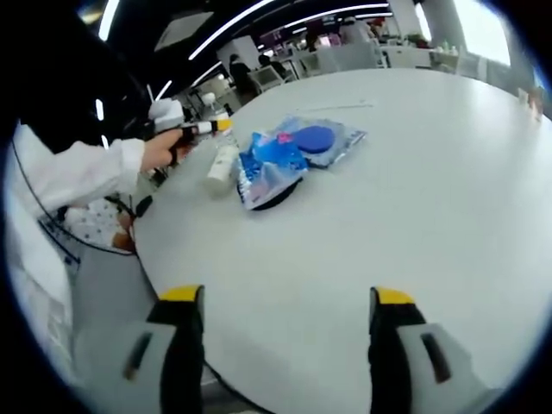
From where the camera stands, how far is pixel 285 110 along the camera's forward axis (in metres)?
0.538

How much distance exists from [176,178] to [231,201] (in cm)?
41.1

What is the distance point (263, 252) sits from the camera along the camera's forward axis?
0.710ft

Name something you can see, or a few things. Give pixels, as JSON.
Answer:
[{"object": "white sleeve", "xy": [72, 172]}]

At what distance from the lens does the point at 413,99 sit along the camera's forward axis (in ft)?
1.031

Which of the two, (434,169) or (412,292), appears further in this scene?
(434,169)

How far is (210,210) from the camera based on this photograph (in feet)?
1.078

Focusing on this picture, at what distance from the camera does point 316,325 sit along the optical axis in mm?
138

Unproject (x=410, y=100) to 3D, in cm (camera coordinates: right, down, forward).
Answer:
(32.3, -28.0, 31.7)

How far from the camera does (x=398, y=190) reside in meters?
0.191

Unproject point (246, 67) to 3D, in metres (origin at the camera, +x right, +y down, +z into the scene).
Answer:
(-0.730, -2.722, 2.638)

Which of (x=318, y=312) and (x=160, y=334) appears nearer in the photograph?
(x=160, y=334)

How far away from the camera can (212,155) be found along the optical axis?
538 millimetres

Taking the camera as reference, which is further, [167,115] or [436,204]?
[167,115]

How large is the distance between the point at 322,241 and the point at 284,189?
9.6 centimetres

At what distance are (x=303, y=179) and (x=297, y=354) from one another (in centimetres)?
23.0

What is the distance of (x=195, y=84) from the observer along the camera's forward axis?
4055 millimetres

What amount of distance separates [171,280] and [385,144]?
0.428m
